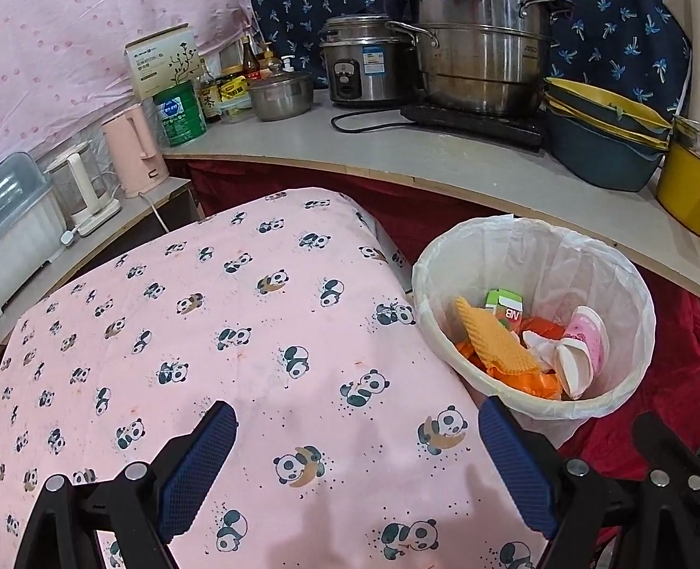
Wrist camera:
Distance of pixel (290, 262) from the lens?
363 mm
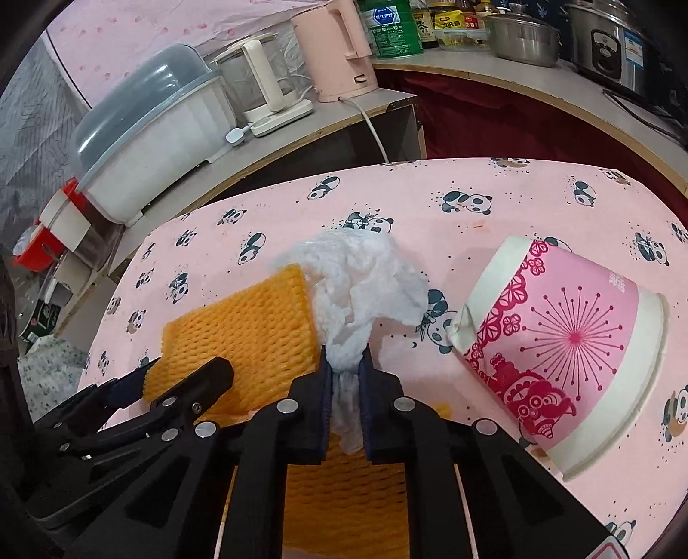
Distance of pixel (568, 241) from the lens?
120 mm
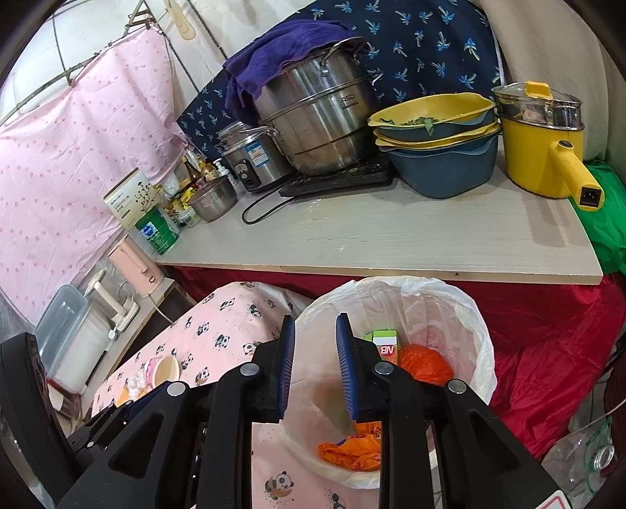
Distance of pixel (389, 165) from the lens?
430 mm
